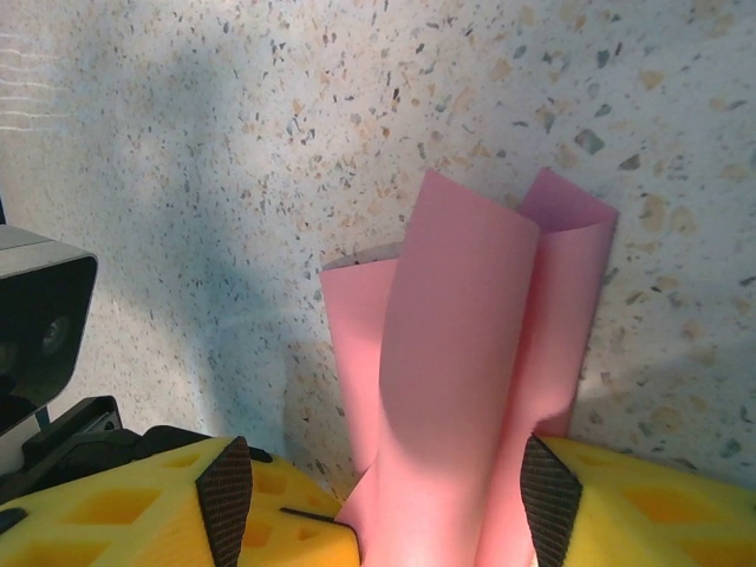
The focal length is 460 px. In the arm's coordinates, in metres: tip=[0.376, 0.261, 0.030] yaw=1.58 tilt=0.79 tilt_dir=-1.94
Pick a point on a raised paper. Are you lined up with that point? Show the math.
Raised paper: at (461, 354)
Spot straight below the gripper: (399, 452)
Error right in the image ≈ 0.014 m
Error up in the image ≈ 0.025 m
Image right, in the arm's axes = (cos(yaw), sin(yaw)) = (cos(1.58), sin(1.58)) = (-0.009, 1.000)
Image up, in the arm's axes = (-sin(yaw), cos(yaw)) = (-1.000, -0.009)
Move = error right · image right + error up · image up = 0.014 · (-0.009, 1.000) + 0.025 · (-1.000, -0.009) = (-0.025, 0.014) m
Target = tip + move = (0.376, 0.261) + (-0.025, 0.014) = (0.351, 0.275) m
Distance to move = √((-0.025)² + 0.014²) = 0.029 m
Lined up (within 0.02 m)? 0.029 ≥ 0.02, so no
